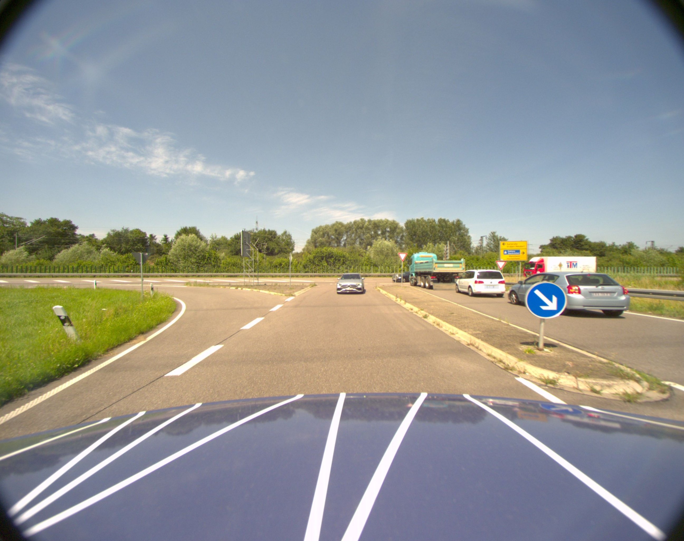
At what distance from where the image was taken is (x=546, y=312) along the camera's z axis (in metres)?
3.90

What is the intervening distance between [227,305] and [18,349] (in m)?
6.61

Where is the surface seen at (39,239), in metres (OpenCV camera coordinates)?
(-81.84, -9.11, 64.79)

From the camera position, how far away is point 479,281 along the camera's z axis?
532 inches

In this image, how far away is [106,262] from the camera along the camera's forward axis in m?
41.1

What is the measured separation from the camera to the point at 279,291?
18325mm

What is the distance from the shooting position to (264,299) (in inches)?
575

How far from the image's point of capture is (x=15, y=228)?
64968 mm

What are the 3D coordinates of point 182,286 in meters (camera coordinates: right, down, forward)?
(-16.98, 1.40, 25.35)

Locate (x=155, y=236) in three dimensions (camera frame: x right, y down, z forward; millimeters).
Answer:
(-55245, -10827, 70569)

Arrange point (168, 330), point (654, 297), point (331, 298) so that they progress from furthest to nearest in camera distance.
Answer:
point (331, 298) → point (654, 297) → point (168, 330)

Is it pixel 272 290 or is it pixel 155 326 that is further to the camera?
pixel 272 290

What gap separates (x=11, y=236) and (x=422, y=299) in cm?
10783

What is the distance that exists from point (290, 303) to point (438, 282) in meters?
13.5

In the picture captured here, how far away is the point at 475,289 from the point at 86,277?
2144 inches

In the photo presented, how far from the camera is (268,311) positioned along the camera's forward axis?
10.2 m

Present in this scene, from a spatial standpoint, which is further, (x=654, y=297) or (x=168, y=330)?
(x=654, y=297)

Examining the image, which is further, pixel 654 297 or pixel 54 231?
pixel 54 231

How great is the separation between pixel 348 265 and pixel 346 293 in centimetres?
2552

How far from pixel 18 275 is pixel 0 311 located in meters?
41.4

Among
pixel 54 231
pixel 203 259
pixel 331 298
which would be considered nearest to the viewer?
pixel 331 298

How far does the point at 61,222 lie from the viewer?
66.9 m

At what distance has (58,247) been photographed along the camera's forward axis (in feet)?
215
